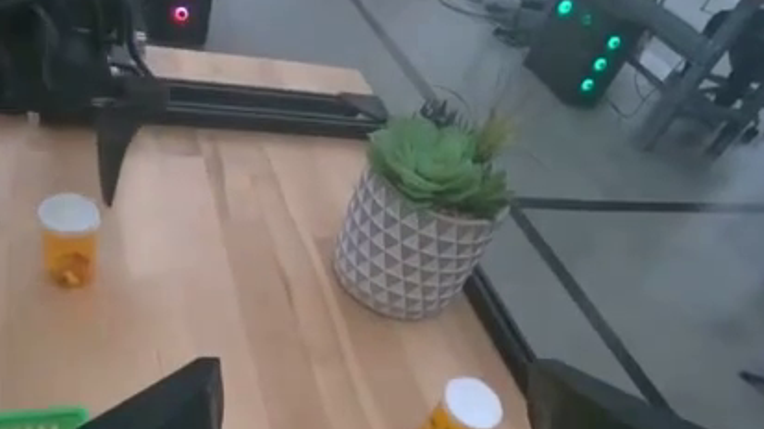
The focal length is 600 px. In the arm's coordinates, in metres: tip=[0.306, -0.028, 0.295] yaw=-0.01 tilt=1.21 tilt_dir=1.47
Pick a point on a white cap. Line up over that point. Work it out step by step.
White cap: pixel (472, 400)
Where the gripper would land: below the picture
Error right in the picture ≈ 0.166 m
Error up in the picture ≈ 0.210 m
Picture right, in the arm's axes = (cos(yaw), sin(yaw)) = (cos(-0.01), sin(-0.01)) = (1.000, -0.010)
Picture up, in the arm's axes = (-sin(yaw), cos(yaw)) = (0.010, 1.000)
Move = error right × picture right + error up × picture up = 0.166 × (1.000, -0.010) + 0.210 × (0.010, 1.000) = (0.168, 0.208) m
New position = tip + move = (0.306, -0.028) + (0.168, 0.208) = (0.474, 0.180) m
Length of the move = √(0.168² + 0.208²) = 0.267 m
Lined up before moving (within 0.02 m)? 0.267 ≥ 0.02, so no
